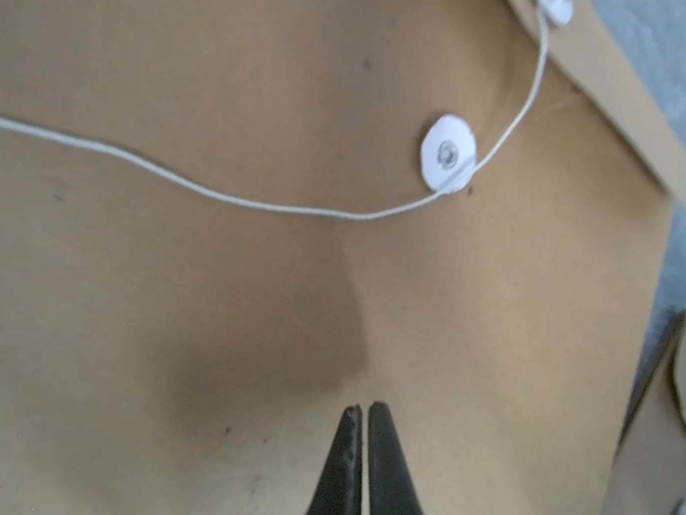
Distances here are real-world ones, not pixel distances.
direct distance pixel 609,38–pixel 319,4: 5.1 inches
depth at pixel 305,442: 4.1 inches
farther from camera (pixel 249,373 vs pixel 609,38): Pixel 609,38
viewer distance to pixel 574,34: 4.6 inches
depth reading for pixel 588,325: 5.8 inches
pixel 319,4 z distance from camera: 3.4 inches
